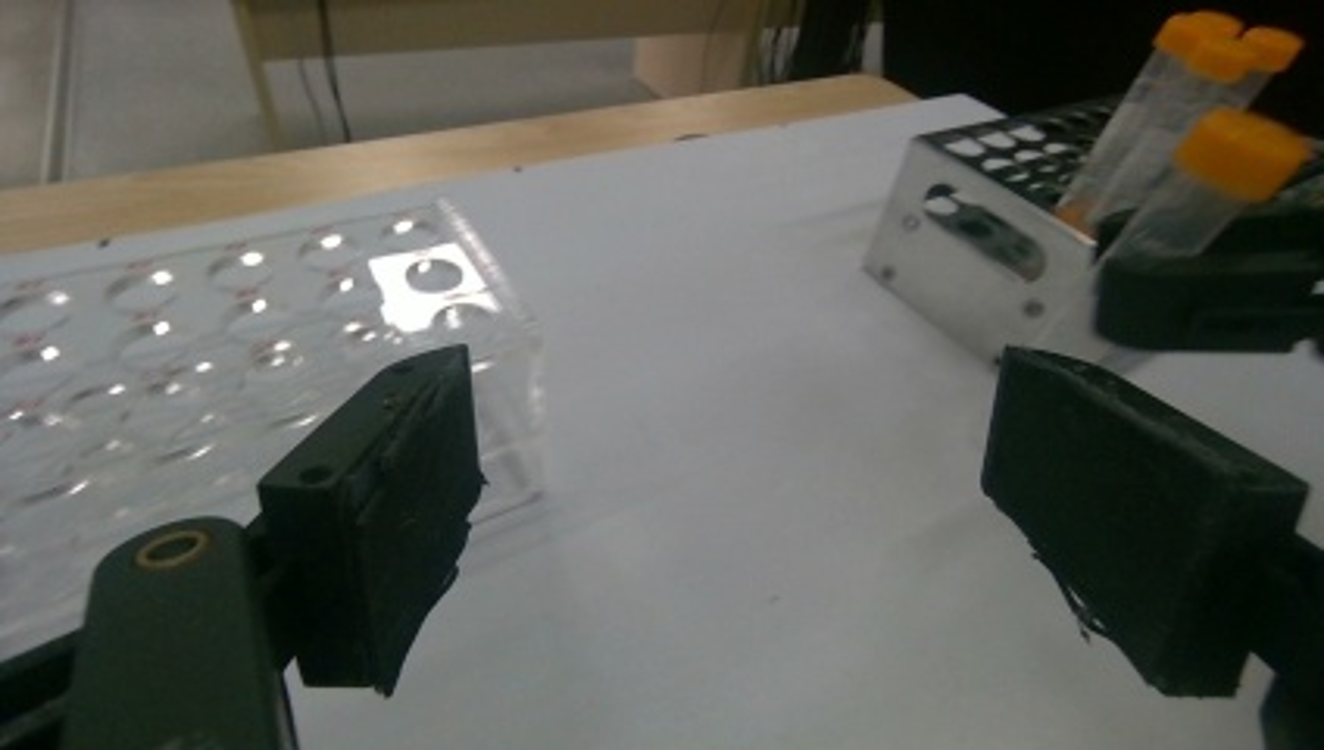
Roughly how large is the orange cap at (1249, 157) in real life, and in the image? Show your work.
Actual size ≈ 2.0 cm
Endpoints: (1197, 127), (1284, 177)
Size in the image = √((1284 - 1197)² + (177 - 127)²) = 100 px
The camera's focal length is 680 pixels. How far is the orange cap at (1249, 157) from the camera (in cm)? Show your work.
Depth = focal length × actual size / size in the image = 680 × 2.0 / 100 = 13.6 cm
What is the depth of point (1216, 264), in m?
0.15
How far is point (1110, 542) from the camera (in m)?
0.08
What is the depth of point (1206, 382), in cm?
32.2
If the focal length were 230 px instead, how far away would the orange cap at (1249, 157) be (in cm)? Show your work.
Depth = focal length × actual size / size in the image = 230 × 2.0 / 100 = 4.6 cm
